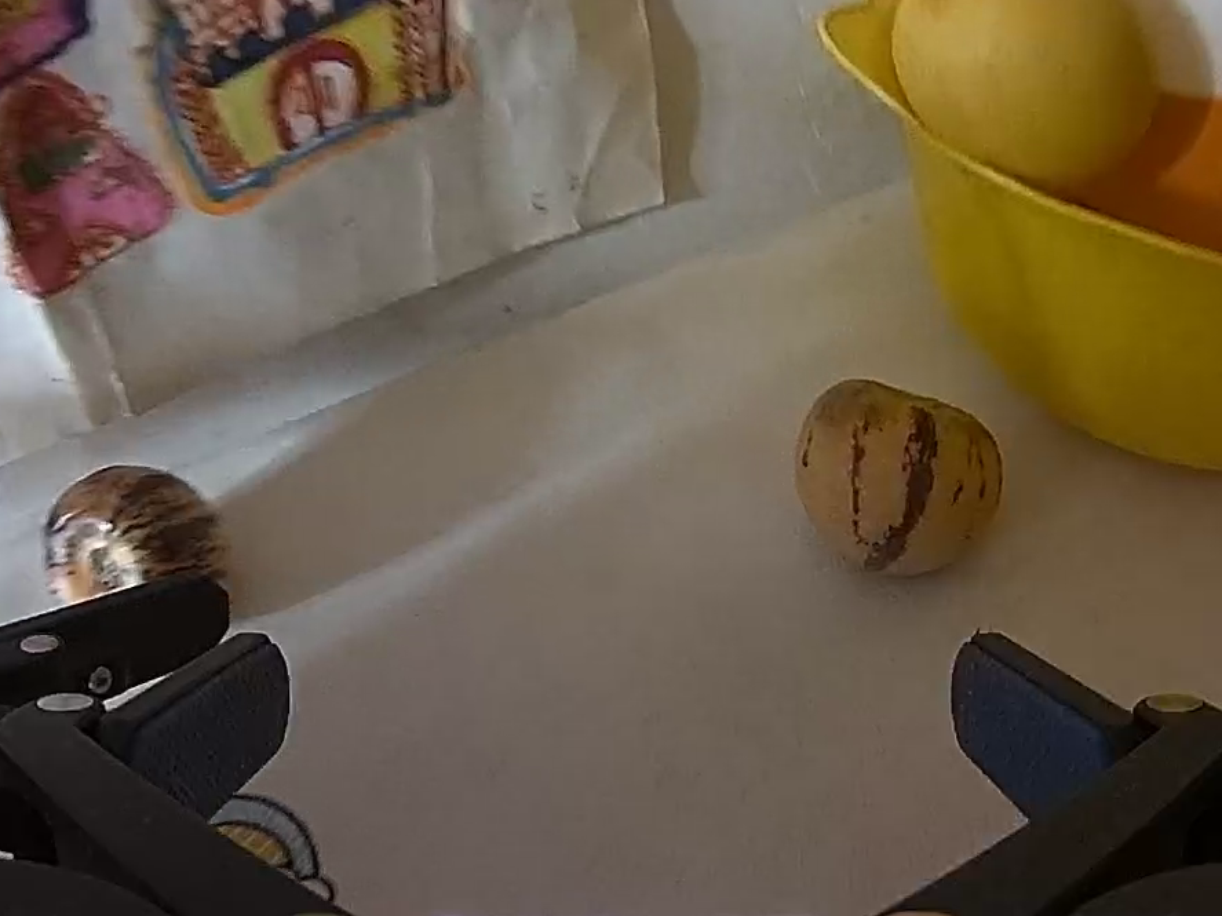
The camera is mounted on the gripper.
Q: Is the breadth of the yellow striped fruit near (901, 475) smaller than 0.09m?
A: Yes.
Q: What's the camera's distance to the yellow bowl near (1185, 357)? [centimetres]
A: 20.2cm.
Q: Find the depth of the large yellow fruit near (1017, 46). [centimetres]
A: 17.4cm.
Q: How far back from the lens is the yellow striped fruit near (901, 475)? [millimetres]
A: 220mm.
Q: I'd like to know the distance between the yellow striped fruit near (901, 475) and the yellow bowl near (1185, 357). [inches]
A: 2.7in.
